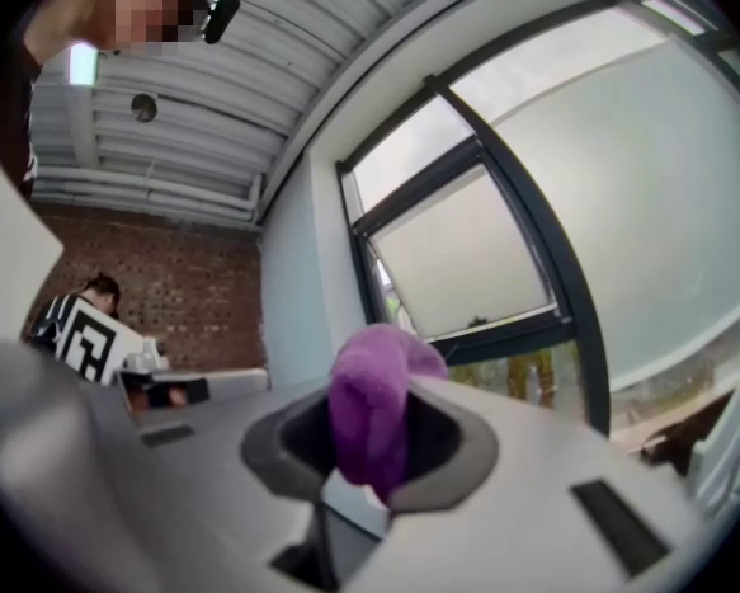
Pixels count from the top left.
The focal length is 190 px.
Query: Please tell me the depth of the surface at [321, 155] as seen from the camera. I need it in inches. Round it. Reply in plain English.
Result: Seen from the camera, the surface at [321, 155] lies at a depth of 49 in.
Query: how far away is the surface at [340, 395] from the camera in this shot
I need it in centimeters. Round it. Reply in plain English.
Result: The surface at [340, 395] lies at roughly 8 cm from the camera.
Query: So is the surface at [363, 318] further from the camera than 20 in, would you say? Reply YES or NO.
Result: YES
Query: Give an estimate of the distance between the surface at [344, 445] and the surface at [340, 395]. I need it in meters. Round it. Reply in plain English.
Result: The Euclidean distance from the surface at [344, 445] to the surface at [340, 395] measures 0.03 m.
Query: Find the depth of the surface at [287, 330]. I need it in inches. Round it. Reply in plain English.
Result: The depth of the surface at [287, 330] is 48 in.
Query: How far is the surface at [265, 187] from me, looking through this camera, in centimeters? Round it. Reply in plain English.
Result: The distance between the lens and the surface at [265, 187] is 151 cm.
